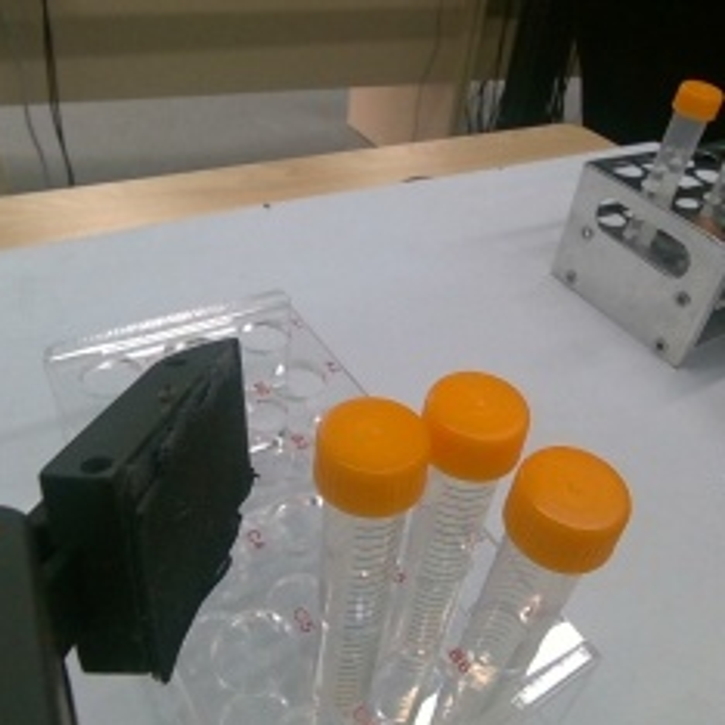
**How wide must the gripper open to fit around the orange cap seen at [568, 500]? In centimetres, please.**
That'd be about 2.0 centimeters.

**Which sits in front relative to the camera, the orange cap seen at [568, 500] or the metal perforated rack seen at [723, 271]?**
Should be the orange cap.

